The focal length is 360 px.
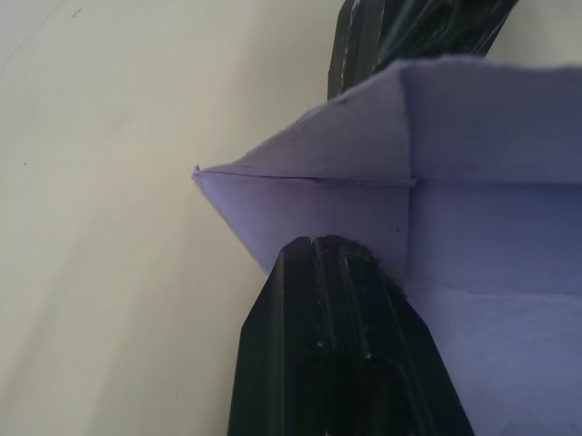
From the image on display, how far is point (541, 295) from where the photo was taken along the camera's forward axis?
0.314 feet

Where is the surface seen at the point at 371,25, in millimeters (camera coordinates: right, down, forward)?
(18, -44, 81)

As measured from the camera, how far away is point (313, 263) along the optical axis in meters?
0.070

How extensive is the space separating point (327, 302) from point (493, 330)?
58 millimetres

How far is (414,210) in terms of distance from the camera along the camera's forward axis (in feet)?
0.330

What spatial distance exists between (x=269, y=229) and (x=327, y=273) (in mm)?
38

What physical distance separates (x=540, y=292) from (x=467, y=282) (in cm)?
1.9

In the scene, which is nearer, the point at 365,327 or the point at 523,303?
the point at 365,327

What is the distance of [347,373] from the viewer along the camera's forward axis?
0.056 m

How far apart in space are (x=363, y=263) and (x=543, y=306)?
0.060 meters

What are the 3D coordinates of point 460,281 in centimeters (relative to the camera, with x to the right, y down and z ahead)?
(4.7, 1.8, 9.9)

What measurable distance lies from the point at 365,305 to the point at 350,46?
0.062 metres

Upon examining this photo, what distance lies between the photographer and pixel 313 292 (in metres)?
0.064

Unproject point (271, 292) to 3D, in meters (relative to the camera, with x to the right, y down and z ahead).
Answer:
(-0.004, 0.014, 0.069)

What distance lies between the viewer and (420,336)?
6.1 cm

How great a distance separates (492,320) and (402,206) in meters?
0.038

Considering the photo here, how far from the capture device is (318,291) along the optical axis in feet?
0.210

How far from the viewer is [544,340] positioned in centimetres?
9.1

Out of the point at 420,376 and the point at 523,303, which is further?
the point at 523,303

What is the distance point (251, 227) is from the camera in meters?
0.103
